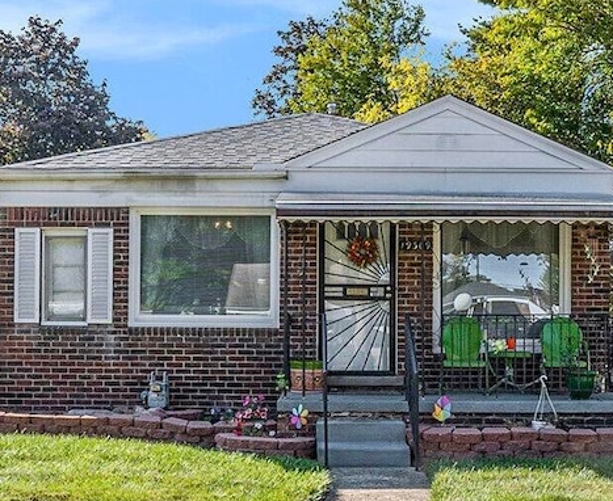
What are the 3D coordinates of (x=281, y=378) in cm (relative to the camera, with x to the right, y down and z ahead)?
(-28, 145, 1088)

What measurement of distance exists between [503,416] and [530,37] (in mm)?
13758

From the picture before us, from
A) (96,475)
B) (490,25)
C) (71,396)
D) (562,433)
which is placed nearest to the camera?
(96,475)

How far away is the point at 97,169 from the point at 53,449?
378 centimetres

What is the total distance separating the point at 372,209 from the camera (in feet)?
34.5

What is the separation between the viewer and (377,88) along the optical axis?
103 feet

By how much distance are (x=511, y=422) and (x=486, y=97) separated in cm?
1541

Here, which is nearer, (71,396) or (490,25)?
(71,396)

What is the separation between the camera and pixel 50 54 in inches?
1417

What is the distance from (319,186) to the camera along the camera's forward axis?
1174 cm

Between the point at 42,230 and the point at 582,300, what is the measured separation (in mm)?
6626

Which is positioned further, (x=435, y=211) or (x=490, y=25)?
(x=490, y=25)

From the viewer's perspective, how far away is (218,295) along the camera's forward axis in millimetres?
11782

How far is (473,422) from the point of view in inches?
407

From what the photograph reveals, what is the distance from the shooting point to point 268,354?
11.6m

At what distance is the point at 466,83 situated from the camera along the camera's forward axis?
25106 mm

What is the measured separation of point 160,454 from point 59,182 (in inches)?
164

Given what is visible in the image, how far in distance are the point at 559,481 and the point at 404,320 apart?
3.62 metres

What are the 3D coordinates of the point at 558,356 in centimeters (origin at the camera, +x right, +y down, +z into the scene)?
(290, 122, 1097)

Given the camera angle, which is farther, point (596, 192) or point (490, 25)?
point (490, 25)

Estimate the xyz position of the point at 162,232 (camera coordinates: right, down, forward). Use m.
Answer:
(-1.77, -0.22, 11.84)

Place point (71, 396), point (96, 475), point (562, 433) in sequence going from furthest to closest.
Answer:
point (71, 396)
point (562, 433)
point (96, 475)

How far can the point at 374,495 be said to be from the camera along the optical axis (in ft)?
26.2
